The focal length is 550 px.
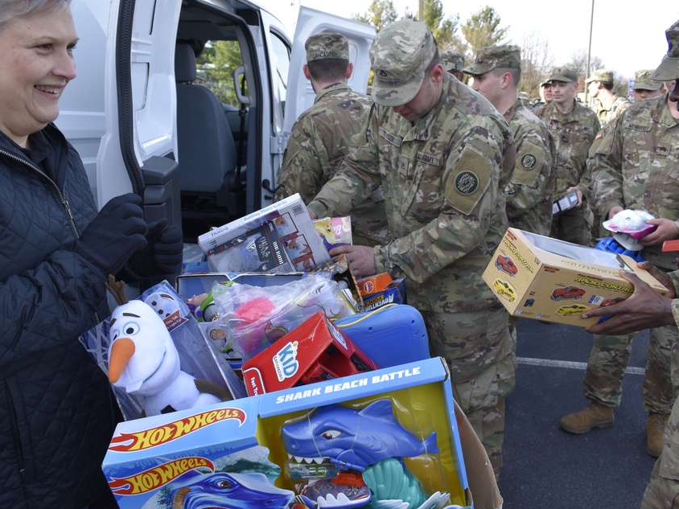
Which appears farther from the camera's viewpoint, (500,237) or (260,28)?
(260,28)

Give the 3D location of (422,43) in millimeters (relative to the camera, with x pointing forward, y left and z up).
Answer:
(1958, -295, 750)

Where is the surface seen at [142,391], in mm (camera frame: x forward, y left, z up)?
(1142, 412, -286)

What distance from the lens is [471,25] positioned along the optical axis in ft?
87.7

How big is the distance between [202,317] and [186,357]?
25 cm

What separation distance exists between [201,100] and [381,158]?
1.89 meters

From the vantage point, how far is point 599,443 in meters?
3.14

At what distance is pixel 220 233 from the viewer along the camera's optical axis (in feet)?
6.08

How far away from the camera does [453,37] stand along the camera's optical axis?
87.1 feet

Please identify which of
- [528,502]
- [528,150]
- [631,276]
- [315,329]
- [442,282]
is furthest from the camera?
[528,150]

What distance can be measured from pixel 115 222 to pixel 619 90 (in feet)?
105

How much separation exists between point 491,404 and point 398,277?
704mm

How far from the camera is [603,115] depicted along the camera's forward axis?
297 inches

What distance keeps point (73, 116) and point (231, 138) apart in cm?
226

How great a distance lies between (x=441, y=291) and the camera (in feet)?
7.42

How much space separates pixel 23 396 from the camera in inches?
47.6

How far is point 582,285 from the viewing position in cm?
157

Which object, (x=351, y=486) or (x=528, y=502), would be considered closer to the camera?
(x=351, y=486)

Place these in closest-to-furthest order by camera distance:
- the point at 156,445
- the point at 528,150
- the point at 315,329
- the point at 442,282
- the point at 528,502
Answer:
the point at 156,445 < the point at 315,329 < the point at 442,282 < the point at 528,502 < the point at 528,150

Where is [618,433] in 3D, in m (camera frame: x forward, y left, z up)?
(3.24, -1.62, -1.04)

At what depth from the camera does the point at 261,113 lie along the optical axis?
3.62 m

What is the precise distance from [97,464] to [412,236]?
1284 mm
